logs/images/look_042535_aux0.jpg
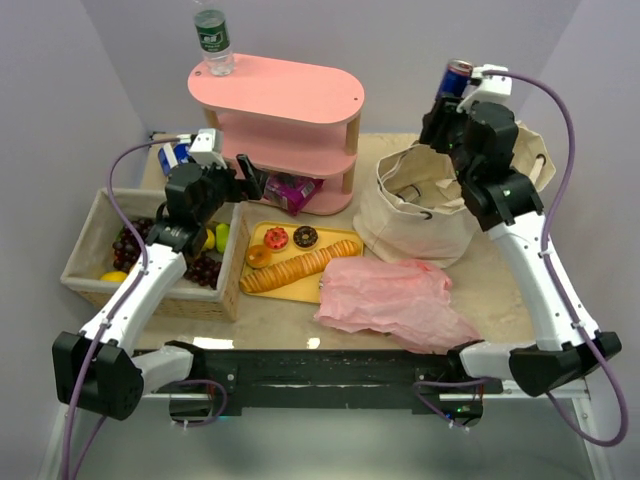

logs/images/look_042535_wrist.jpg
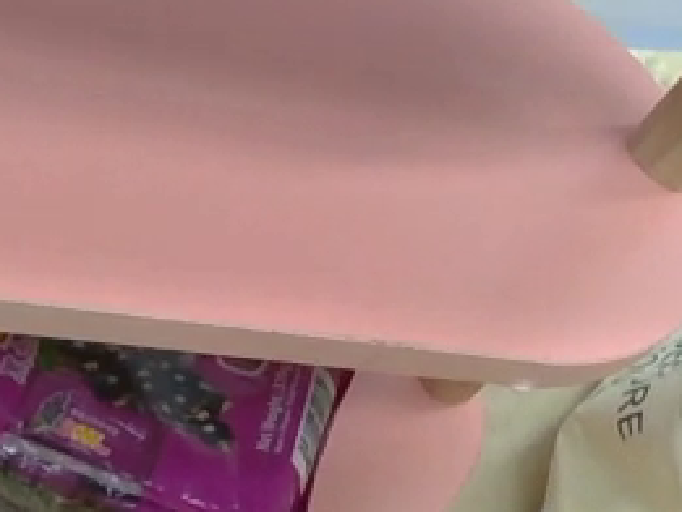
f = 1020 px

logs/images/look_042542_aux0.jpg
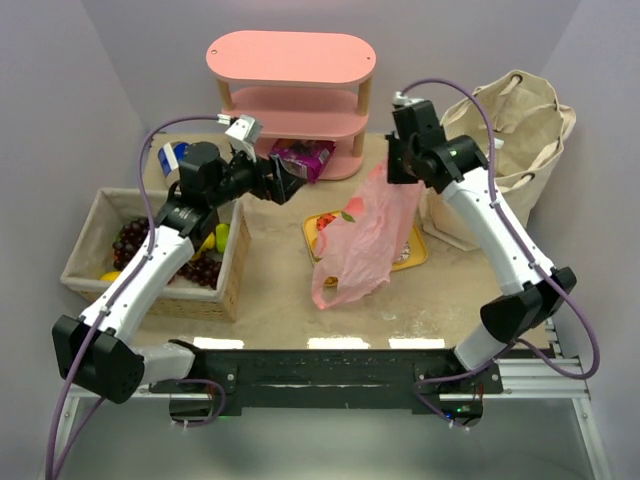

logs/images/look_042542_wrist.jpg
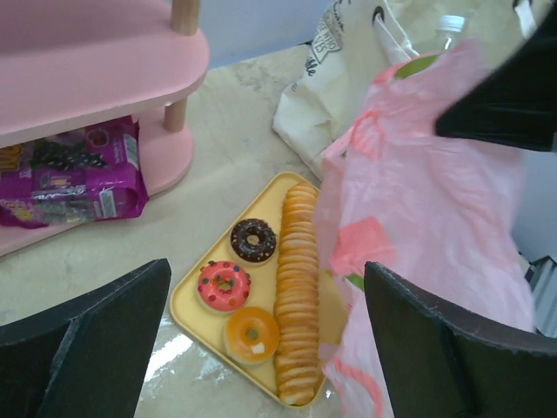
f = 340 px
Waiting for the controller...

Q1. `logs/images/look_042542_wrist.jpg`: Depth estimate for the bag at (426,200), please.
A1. About 27.1 cm

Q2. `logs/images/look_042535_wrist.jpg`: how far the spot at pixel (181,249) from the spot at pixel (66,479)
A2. About 10.7 cm

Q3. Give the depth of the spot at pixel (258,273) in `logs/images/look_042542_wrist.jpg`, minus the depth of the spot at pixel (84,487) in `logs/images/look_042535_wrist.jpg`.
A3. 15.1 cm

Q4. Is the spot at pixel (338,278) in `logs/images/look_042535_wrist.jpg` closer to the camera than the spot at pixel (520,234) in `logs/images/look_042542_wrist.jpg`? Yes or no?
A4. Yes

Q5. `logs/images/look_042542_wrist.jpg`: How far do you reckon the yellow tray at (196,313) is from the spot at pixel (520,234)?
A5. About 68.9 cm

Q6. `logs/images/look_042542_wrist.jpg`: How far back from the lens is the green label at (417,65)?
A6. About 25.3 cm

